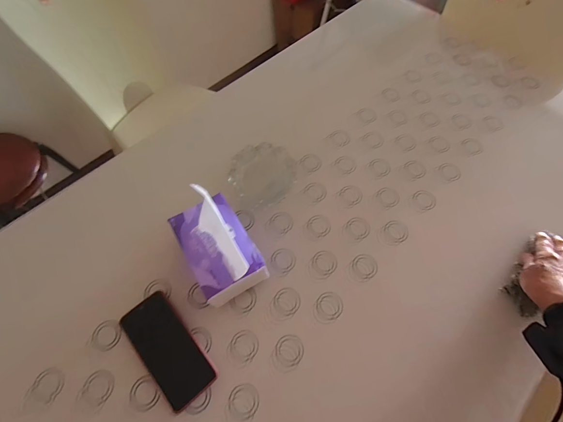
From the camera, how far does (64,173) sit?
123.4cm

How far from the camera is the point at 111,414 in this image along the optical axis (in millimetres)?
410

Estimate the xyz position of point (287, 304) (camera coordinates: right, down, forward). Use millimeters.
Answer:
(10, 155, 486)

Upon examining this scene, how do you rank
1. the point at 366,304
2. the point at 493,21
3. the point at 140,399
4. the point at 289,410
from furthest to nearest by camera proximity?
1. the point at 493,21
2. the point at 366,304
3. the point at 289,410
4. the point at 140,399

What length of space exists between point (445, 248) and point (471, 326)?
0.14 metres

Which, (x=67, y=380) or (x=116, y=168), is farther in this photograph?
(x=116, y=168)

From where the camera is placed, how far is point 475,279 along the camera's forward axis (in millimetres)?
537

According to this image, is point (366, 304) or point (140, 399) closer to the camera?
point (140, 399)

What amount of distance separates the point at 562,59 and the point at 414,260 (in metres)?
0.68

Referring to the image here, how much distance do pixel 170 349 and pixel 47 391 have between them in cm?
17.8

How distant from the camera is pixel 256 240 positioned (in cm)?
53.5

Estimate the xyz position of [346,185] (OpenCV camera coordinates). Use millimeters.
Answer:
(130, -51, 588)

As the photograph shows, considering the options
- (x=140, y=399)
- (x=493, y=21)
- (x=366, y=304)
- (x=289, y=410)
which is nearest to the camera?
(x=140, y=399)

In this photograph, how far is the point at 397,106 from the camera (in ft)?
2.20

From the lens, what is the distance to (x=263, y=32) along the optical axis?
1.44 metres

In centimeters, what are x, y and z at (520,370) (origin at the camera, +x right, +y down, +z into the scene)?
(39.2, 26.2, 48.1)

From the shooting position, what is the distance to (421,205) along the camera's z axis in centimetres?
57.2

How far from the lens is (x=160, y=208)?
0.71m

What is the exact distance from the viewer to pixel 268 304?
488 mm

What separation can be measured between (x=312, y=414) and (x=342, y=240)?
32.7 centimetres

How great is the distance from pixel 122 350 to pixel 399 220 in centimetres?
51.8

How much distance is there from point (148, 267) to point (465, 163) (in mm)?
727
